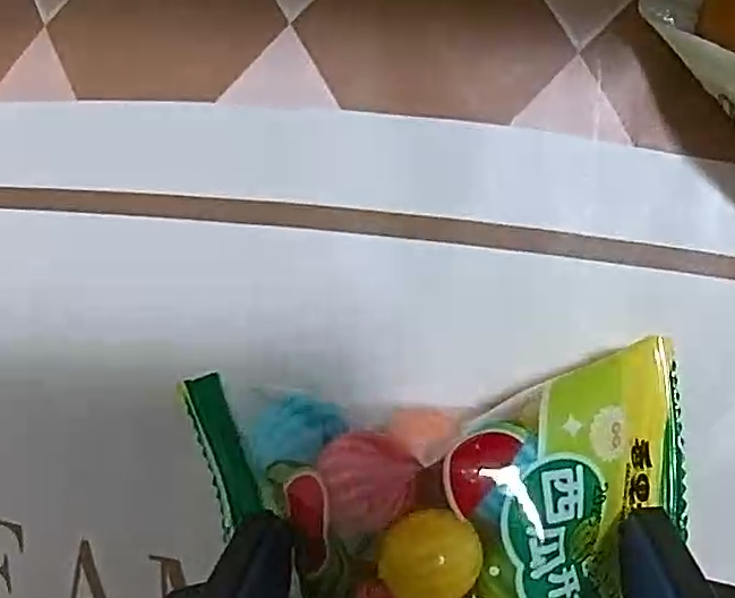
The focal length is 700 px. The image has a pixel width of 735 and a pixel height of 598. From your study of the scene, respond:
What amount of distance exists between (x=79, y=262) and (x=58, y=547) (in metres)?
0.060

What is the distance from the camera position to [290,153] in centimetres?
13.0

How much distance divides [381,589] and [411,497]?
16 mm

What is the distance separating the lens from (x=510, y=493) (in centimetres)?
10.6

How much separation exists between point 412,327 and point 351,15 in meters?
0.063

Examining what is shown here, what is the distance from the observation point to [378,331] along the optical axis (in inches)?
5.07

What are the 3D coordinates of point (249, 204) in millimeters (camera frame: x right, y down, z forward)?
(-23, -18, 131)

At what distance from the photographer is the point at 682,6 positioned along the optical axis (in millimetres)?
121

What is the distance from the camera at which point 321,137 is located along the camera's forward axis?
0.130 metres

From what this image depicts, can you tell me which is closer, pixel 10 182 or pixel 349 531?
pixel 349 531

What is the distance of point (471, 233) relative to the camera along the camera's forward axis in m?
0.128

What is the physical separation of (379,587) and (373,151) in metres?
0.078

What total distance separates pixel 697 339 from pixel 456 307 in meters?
0.048

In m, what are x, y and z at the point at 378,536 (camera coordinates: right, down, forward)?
(0.001, 0.038, 0.108)

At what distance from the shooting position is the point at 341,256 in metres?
0.130

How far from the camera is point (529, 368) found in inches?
5.00

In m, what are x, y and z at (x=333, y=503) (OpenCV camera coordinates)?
(-0.006, 0.034, 0.112)

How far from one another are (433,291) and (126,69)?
0.079 m

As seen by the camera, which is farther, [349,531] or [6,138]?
[6,138]

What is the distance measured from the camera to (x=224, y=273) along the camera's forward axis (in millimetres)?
131
